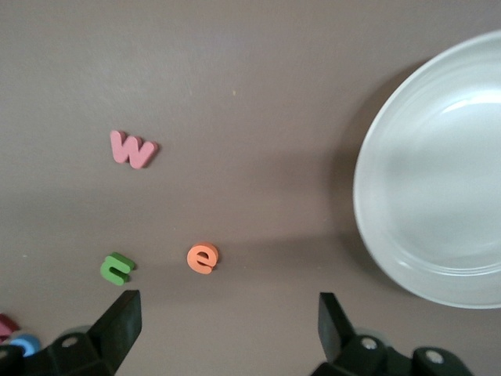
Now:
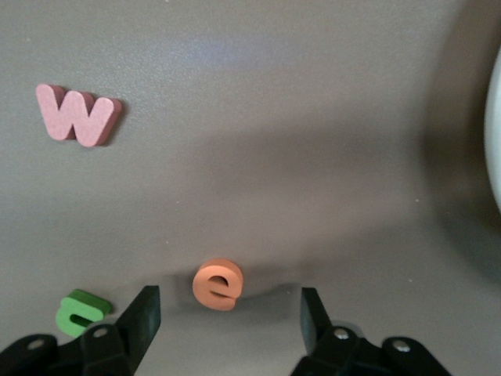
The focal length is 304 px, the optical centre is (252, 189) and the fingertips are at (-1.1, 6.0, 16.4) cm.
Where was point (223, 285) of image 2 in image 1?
[205, 258]
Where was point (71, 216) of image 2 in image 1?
[118, 207]
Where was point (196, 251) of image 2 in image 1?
[191, 236]
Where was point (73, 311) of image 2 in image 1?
[112, 265]
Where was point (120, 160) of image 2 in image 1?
[152, 178]
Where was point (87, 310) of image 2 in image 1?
[120, 265]
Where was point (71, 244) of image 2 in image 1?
[116, 224]
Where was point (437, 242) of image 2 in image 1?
[334, 245]
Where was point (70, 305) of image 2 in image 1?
[111, 261]
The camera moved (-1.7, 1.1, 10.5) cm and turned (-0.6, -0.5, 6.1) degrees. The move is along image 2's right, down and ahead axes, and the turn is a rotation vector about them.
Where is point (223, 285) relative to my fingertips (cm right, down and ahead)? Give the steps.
In image 1: (205, 258)
Lens distortion: small
Corrected for the turn = (205, 258) rotated by (0.6, 0.5, -6.1) degrees = (215, 259)
Disparity in y = 259 − 285 = -26 px
Pixels from centre = 259 − 189 = 70 px
Depth = (focal length × move down − pixels from centre × move ahead) ÷ disparity = (304 × 1.1 − 70 × 10.5) ÷ (-26) = (334.4 − 735) ÷ (-26) = -400.6 ÷ (-26) = 15.4 cm
Right of the camera = (x − centre x) × depth ÷ focal length = (223 − 252) × 15.4 ÷ 304 = -1.5 cm
Down from the camera = (y − centre y) × depth ÷ focal length = (285 − 189) × 15.4 ÷ 304 = 4.9 cm
Offset = (right, down, depth) − fingertips = (-1.5, 4.9, 15.4) − (-1.1, 6.0, 16.4) = (-0.4, -1.1, -1.0) cm
Between the fingers? maybe
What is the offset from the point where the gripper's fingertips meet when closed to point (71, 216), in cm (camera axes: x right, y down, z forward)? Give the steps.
In image 1: (118, 207)
Lens distortion: small
Corrected for the turn = (118, 207) rotated by (0.6, 0.5, -6.1) degrees = (124, 218)
Disparity in x = 124 − 71 = 53 px
Pixels from centre = 124 − 252 = -128 px
Depth = (focal length × move right − pixels from centre × move ahead) ÷ disparity = (304 × (-1.7) − (-128) × 10.5) ÷ 53 = (-516.8 − (-1344)) ÷ 53 = 827.2 ÷ 53 = 15.6 cm
Right of the camera = (x − centre x) × depth ÷ focal length = (71 − 252) × 15.6 ÷ 304 = -9.3 cm
Down from the camera = (y − centre y) × depth ÷ focal length = (216 − 189) × 15.6 ÷ 304 = 1.4 cm
Offset = (right, down, depth) − fingertips = (-9.3, 1.4, 15.6) − (-1.1, 6.0, 16.4) = (-8.2, -4.6, -0.8) cm
Between the fingers? no
